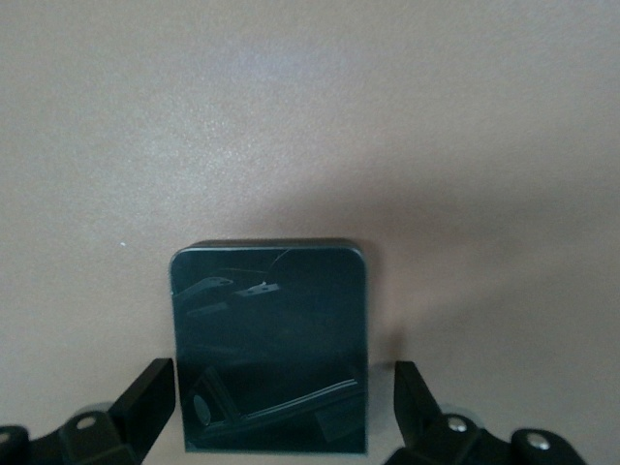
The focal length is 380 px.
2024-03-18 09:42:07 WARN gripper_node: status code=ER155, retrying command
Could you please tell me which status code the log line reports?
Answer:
ER155
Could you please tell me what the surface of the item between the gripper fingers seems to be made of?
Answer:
Glossy glass or plastic
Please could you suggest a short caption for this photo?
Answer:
Glossy dark object between black gripper fingers
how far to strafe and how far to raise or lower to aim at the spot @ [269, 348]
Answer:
left by 0.2 inches and up by 0.8 inches
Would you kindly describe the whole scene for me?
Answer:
A dark, shiny, flat-looking object with rounded upper corners sits between two black gripper fingers at the bottom of the view. It rests against a plain beige or greyish surface, with a soft shadow to its right. Faint reflections can be seen on its glossy face.
